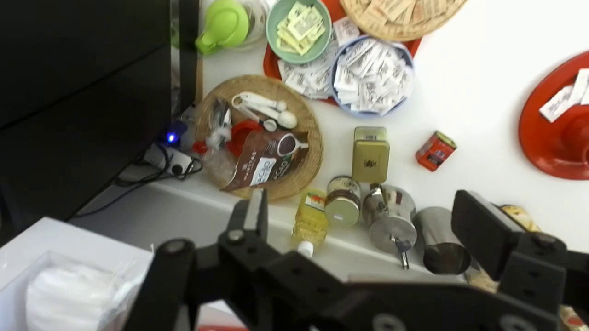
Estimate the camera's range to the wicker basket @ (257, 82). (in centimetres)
69.3 centimetres from the camera.
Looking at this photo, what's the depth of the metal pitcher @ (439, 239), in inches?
It's roughly 27.5 inches from the lens.
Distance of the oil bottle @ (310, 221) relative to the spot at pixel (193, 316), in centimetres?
Around 64.2 centimetres.
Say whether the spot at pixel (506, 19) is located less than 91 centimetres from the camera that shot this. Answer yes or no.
yes
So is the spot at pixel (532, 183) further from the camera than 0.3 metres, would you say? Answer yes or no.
yes
